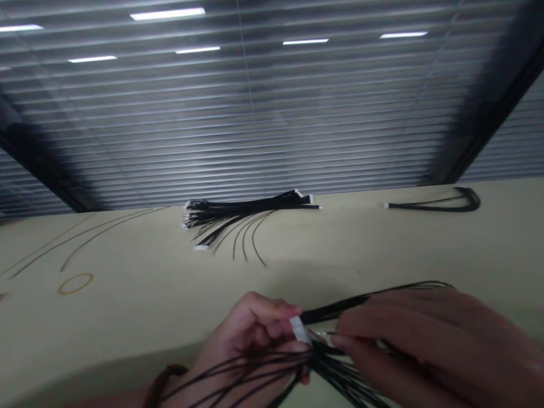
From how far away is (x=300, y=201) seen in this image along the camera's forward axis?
0.47 m

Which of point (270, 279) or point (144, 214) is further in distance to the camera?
point (144, 214)

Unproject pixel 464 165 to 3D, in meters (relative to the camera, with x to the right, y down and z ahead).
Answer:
(0.507, -0.134, 0.516)

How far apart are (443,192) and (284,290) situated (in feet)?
1.72

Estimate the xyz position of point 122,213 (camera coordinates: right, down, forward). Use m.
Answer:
(-0.406, 0.034, 0.461)

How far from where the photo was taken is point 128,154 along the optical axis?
1.480 feet

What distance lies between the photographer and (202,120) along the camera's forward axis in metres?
0.41

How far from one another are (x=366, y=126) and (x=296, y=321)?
53.6 cm

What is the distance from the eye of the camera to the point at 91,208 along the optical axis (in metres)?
0.53

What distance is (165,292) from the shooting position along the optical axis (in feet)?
0.82

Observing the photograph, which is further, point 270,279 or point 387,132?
point 387,132

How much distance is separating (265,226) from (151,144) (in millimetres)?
394

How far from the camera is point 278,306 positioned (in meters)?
0.14

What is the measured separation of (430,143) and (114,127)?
0.81 m

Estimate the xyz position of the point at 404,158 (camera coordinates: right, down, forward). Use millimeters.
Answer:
(377, -174, 545)

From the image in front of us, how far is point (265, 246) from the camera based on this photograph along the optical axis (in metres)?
0.33

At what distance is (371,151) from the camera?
51.3 centimetres

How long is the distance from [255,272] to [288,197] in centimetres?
27.0

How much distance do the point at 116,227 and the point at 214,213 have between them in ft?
0.75

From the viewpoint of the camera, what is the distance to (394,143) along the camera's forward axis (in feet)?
1.66
